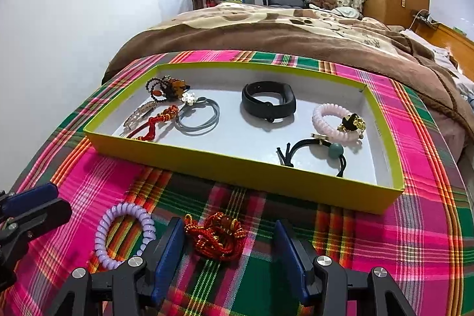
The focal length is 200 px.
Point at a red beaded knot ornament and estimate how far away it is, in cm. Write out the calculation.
Pixel: (217, 235)
Endpoints: (191, 239), (247, 234)
Span in the image = √((247 - 191)² + (239 - 234)²) = 56 px
True span ≈ 3.4 cm
Depth = focal length × true span / span in the image = 200 × 3.4 / 56 = 12.1 cm
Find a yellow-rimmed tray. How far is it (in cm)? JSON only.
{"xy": [246, 177], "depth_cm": 13.3}
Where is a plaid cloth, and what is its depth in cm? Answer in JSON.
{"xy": [393, 246], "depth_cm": 10.1}
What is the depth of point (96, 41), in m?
1.036
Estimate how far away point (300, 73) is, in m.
0.202
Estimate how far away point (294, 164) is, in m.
0.154
